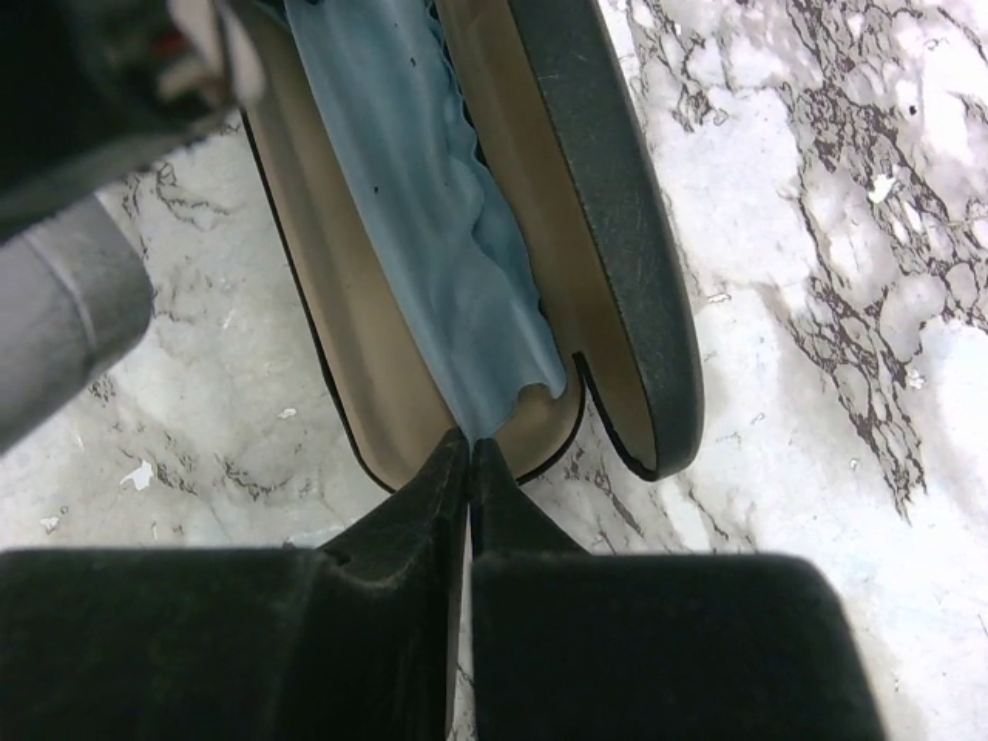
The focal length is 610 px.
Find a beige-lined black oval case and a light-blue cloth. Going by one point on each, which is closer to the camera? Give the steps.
Beige-lined black oval case: pixel (646, 338), depth ≈ 9.8 cm
Light-blue cloth: pixel (443, 232), depth ≈ 16.4 cm
Depths: 9.8 < 16.4
Closer: beige-lined black oval case
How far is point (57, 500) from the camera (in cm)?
16.5
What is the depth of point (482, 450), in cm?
13.2
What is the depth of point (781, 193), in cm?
17.1
